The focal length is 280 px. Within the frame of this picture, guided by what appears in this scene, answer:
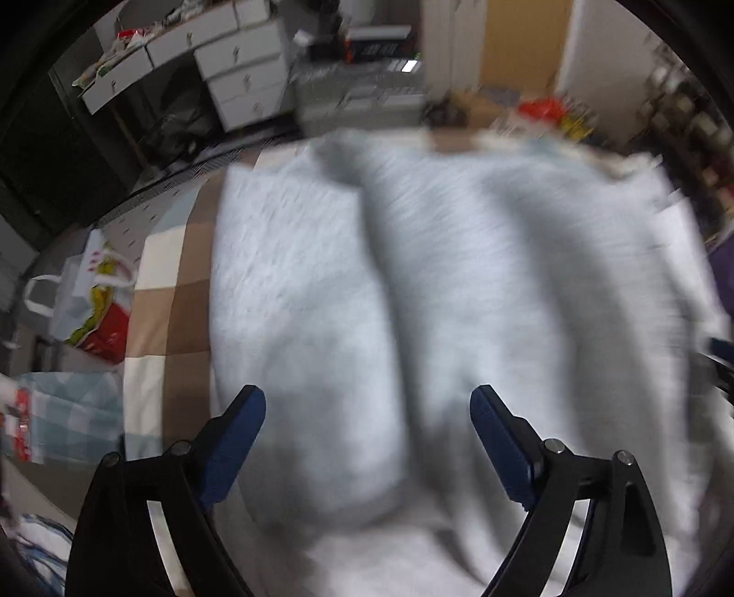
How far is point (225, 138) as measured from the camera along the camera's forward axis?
3.145 ft

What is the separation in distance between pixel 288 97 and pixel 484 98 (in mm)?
765

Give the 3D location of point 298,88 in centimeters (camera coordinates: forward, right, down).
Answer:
(65.3, -21.8, -70.4)

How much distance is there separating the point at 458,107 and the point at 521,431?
109.0 cm

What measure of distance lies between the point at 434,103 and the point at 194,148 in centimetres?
106.1

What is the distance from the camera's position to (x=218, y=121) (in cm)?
86.2

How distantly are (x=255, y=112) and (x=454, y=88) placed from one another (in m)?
0.807

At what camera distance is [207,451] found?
0.062 m

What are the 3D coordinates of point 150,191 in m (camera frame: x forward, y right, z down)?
(0.910, -0.997, -0.560)

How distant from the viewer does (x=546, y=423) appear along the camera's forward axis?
10.4cm

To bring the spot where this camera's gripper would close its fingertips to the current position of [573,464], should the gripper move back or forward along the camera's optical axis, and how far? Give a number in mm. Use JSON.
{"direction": "back", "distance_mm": 77}

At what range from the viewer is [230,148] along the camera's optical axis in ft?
3.118

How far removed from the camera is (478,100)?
766 millimetres

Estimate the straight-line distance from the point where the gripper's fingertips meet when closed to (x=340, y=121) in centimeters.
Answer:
93.9

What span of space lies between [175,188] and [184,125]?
0.295 metres

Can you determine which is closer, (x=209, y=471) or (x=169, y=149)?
(x=209, y=471)

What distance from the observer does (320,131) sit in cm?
80.0

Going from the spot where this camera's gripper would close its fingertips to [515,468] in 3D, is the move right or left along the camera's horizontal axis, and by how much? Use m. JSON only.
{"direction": "right", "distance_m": 0.043}

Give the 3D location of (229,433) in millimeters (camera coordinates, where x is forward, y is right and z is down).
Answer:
(73, -42, 37)

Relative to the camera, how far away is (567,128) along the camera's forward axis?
88.1cm

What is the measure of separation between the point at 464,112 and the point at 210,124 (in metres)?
1.021

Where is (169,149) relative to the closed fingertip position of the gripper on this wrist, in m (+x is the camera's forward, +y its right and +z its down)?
(0.750, -0.904, -0.780)

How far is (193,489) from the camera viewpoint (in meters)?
0.051
